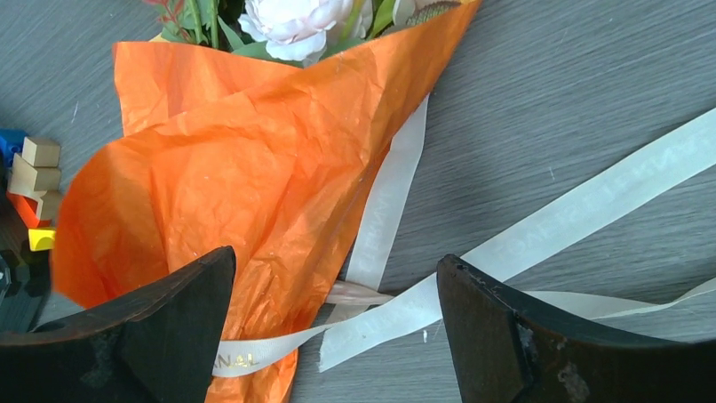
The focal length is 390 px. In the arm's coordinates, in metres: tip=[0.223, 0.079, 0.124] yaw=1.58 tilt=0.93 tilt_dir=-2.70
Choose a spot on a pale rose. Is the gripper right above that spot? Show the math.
Pale rose: pixel (298, 26)
Where the gripper would land: (421, 232)
Gap right in the picture ≈ -0.040 m
Gap up in the picture ≈ 0.107 m
Picture right, in the arm's axes = (cos(yaw), sin(yaw)) = (cos(1.58), sin(1.58)) = (-0.009, 1.000)
Picture up, in the arm's axes = (-sin(yaw), cos(yaw)) = (-1.000, -0.009)
Move = gap right × picture right + gap up × picture up = -0.040 × (-0.009, 1.000) + 0.107 × (-1.000, -0.009) = (-0.107, -0.041) m
Goal = tip + move = (0.223, 0.079) + (-0.107, -0.041) = (0.116, 0.038) m
Distance to move = √((-0.107)² + (-0.041)²) = 0.115 m
Lined up (within 0.02 m)? 0.115 ≥ 0.02, so no
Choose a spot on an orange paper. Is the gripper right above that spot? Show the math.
Orange paper: pixel (241, 165)
Where the gripper would land: (421, 232)
Gap right in the picture ≈ -0.097 m
Gap up in the picture ≈ 0.042 m
Picture right, in the arm's axes = (cos(yaw), sin(yaw)) = (cos(1.58), sin(1.58)) = (-0.009, 1.000)
Picture up, in the arm's axes = (-sin(yaw), cos(yaw)) = (-1.000, -0.009)
Move = gap right × picture right + gap up × picture up = -0.097 × (-0.009, 1.000) + 0.042 × (-1.000, -0.009) = (-0.041, -0.097) m
Goal = tip + move = (0.223, 0.079) + (-0.041, -0.097) = (0.182, -0.018) m
Distance to move = √((-0.041)² + (-0.097)²) = 0.105 m
Lined up (within 0.02 m)? 0.105 ≥ 0.02, so no
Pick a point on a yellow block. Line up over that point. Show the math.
Yellow block: pixel (39, 235)
Where the gripper would land: (421, 232)
Gap right in the picture ≈ -0.417 m
Gap up in the picture ≈ -0.025 m
Picture right, in the arm's axes = (cos(yaw), sin(yaw)) = (cos(1.58), sin(1.58)) = (-0.009, 1.000)
Picture up, in the arm's axes = (-sin(yaw), cos(yaw)) = (-1.000, -0.009)
Move = gap right × picture right + gap up × picture up = -0.417 × (-0.009, 1.000) + (-0.025) × (-1.000, -0.009) = (0.029, -0.417) m
Goal = tip + move = (0.223, 0.079) + (0.029, -0.417) = (0.252, -0.338) m
Distance to move = √(0.029² + (-0.417)²) = 0.418 m
Already lined up (within 0.02 m)? 0.418 ≥ 0.02, so no
